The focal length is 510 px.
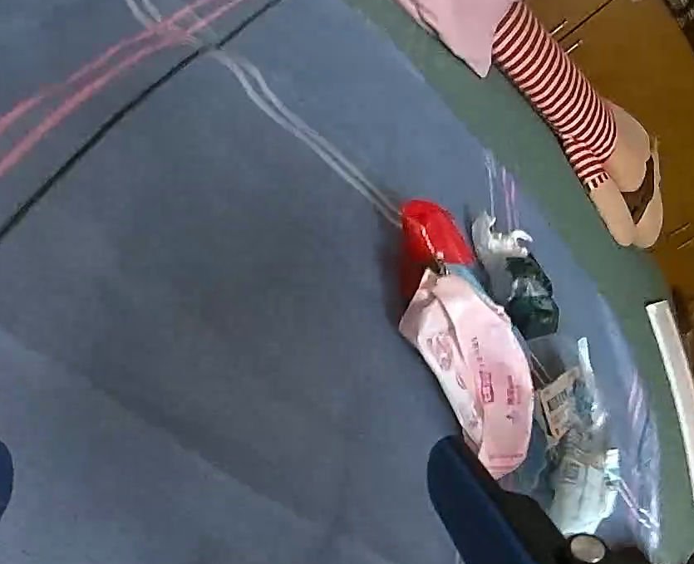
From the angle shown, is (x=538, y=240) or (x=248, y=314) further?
(x=538, y=240)

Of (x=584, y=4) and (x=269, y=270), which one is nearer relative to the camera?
(x=269, y=270)

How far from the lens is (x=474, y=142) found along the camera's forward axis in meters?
0.564

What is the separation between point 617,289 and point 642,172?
37.2cm

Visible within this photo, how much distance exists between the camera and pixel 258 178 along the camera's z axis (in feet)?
0.888

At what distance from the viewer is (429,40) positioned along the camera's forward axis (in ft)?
2.234

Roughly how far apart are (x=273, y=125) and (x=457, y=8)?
22.25 inches

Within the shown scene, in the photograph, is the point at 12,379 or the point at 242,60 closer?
the point at 12,379

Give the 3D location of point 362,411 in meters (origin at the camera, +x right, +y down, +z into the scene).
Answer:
(0.009, 0.064, 0.250)

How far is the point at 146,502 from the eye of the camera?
154mm

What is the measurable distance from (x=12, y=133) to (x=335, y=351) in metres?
0.183

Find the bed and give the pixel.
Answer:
(73, 303)

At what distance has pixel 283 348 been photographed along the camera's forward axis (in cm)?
23.1

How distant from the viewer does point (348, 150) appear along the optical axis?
0.352 meters

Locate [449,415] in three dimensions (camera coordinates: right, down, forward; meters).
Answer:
(0.065, 0.080, 0.303)

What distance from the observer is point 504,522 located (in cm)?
8.2

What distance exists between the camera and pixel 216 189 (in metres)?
0.244

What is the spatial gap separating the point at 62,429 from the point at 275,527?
9.3 cm
